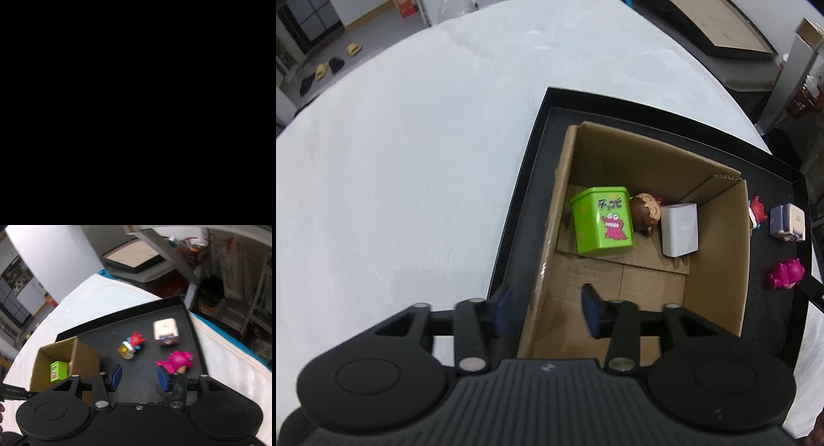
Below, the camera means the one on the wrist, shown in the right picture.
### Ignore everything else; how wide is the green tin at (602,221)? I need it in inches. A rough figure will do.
2 inches.

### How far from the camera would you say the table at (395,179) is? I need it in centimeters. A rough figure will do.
28 centimeters.

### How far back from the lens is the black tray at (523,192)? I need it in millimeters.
260 millimeters.

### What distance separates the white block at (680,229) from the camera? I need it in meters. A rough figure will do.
0.21 meters.

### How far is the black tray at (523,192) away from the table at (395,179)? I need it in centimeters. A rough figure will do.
17 centimeters.

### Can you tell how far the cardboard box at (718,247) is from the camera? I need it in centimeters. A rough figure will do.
19 centimeters.

